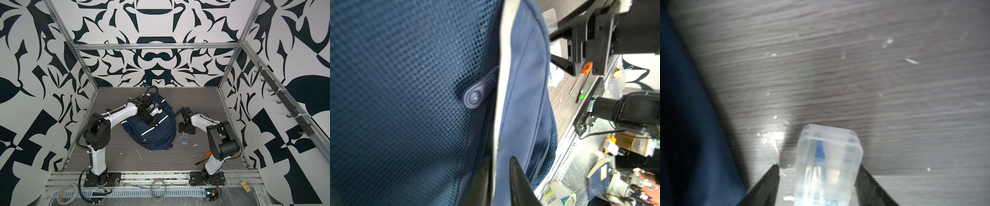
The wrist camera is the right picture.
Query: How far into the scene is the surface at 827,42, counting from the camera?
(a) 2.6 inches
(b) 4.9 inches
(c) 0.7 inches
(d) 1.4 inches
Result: a
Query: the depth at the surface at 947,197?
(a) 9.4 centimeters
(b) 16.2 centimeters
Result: a
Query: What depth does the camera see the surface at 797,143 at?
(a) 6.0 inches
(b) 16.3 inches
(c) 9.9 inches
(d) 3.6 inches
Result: d
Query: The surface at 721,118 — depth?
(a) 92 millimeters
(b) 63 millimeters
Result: a
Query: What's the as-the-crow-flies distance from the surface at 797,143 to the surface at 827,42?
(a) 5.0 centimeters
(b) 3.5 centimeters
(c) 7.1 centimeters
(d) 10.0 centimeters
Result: c
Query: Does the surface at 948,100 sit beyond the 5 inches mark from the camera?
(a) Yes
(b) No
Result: b
